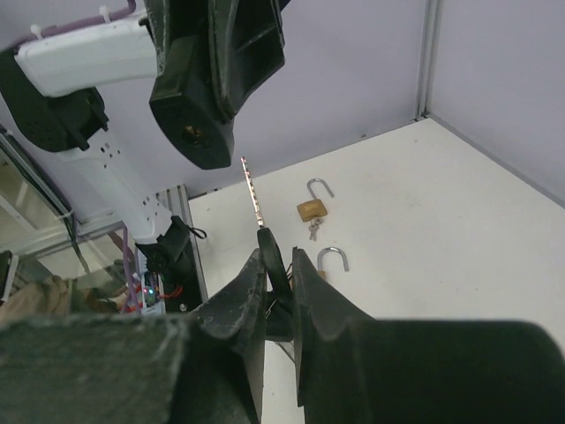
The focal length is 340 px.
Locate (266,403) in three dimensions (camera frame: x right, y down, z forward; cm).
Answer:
(-2.6, 27.7, 50.2)

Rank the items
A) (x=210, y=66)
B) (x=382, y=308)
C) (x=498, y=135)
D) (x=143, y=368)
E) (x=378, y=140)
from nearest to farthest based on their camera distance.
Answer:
(x=143, y=368) → (x=210, y=66) → (x=382, y=308) → (x=498, y=135) → (x=378, y=140)

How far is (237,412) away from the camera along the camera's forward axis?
7.0 cm

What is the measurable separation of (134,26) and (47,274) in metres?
0.924

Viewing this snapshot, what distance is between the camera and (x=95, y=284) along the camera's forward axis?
38.31 inches

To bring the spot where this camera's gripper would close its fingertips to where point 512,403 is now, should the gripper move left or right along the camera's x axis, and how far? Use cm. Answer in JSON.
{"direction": "right", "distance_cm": 2.1}

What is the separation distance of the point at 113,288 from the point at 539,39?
113.7cm

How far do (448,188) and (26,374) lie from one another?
81.8 centimetres

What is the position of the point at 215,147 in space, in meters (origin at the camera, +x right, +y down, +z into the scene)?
(-0.037, -0.036, 0.184)

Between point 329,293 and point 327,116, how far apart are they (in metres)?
0.904

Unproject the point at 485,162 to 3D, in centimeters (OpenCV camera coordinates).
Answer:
(46.7, -11.9, 78.8)

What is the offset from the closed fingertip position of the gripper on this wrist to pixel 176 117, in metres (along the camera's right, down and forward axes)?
(-0.051, -0.065, 0.017)

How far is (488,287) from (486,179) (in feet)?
0.943

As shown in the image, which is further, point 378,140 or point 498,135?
point 378,140

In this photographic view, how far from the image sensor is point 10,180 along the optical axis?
211.4cm

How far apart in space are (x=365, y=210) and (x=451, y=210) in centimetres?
17.4

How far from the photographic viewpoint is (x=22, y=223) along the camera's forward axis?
6.503ft

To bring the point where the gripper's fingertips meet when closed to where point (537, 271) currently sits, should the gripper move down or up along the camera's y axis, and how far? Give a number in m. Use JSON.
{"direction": "down", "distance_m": 0.079}

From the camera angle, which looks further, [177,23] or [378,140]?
[378,140]

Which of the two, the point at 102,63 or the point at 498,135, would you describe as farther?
the point at 498,135

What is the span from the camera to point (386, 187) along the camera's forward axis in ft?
2.576

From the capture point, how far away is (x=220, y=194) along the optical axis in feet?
2.851

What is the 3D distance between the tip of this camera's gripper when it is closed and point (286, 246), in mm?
561

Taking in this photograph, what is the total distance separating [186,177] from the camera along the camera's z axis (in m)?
0.923

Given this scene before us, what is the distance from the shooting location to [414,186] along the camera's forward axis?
30.42 inches

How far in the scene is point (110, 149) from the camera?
0.486 m

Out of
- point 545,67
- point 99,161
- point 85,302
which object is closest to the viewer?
point 99,161
